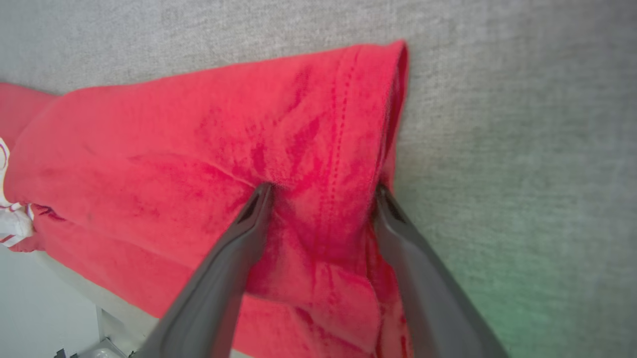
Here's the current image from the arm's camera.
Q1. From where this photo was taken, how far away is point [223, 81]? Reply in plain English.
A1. I'd estimate 4 in.

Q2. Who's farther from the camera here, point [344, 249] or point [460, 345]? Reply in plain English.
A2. I think point [344, 249].

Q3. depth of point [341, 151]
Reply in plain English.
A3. 3 in from the camera.

